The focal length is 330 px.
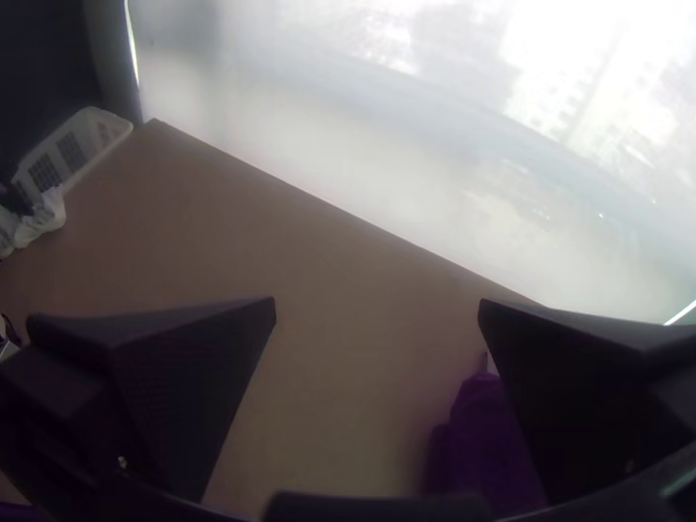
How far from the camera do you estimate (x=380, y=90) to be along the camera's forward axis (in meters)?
0.56

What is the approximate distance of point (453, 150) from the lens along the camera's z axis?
58.7cm

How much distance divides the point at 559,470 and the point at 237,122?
954 mm

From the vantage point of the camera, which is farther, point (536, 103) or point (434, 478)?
point (536, 103)

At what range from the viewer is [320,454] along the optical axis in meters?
0.41

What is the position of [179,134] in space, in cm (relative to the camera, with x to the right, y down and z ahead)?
(-44.5, -30.9, 73.6)

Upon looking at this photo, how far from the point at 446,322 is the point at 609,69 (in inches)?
19.68

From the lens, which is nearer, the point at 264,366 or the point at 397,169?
the point at 264,366

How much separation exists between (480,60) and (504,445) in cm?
56.2

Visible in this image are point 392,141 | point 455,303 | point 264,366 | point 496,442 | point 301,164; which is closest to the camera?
point 496,442

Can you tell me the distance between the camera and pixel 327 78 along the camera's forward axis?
59.9cm

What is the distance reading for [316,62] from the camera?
1.897ft

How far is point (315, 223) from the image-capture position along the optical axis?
2.053ft

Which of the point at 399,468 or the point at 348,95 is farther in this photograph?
the point at 348,95

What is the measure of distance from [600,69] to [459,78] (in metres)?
0.24

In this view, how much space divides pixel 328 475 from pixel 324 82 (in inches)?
27.42

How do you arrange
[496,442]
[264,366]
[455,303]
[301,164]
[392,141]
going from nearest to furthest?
[496,442] → [264,366] → [455,303] → [392,141] → [301,164]

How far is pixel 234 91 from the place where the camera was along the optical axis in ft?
2.46

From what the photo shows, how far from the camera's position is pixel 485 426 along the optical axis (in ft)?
1.15

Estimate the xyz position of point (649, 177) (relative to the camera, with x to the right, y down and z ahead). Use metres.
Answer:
(0.530, -0.130, 0.392)

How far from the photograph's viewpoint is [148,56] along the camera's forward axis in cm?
81.7

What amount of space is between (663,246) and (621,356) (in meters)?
0.72

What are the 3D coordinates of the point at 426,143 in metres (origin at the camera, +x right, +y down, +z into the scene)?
(0.152, -0.228, 0.605)
